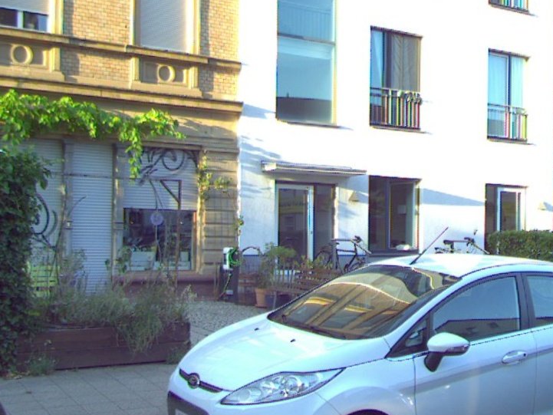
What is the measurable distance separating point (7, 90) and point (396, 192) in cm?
1187

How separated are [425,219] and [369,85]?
11.8ft

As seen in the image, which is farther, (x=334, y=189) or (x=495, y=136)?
(x=495, y=136)

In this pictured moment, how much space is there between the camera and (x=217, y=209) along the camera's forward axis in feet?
54.6

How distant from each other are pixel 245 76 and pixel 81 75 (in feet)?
11.8

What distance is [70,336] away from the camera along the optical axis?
26.8 feet

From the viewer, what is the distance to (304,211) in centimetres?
1768

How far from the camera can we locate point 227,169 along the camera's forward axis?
54.9 ft

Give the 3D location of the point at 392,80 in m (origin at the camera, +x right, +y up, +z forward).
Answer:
(2.93, 3.08, 19.11)

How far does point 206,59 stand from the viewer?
54.3ft

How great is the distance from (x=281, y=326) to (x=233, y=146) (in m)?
12.0

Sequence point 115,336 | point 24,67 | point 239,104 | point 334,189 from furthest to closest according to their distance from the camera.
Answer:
point 334,189, point 239,104, point 24,67, point 115,336

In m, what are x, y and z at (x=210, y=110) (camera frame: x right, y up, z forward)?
(-1.43, 2.03, 16.65)

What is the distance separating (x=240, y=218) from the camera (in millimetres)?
16773

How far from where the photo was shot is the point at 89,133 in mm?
15390

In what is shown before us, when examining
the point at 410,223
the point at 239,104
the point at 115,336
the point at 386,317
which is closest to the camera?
the point at 386,317

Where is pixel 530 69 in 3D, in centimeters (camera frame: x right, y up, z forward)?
(720, 374, 2127)

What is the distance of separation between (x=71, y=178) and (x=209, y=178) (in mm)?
2868

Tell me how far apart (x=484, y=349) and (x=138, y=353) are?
4.74 m

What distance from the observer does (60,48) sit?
15.1 metres

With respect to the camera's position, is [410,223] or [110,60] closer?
[110,60]

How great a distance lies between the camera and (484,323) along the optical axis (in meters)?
5.63

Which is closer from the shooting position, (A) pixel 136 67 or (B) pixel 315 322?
(B) pixel 315 322
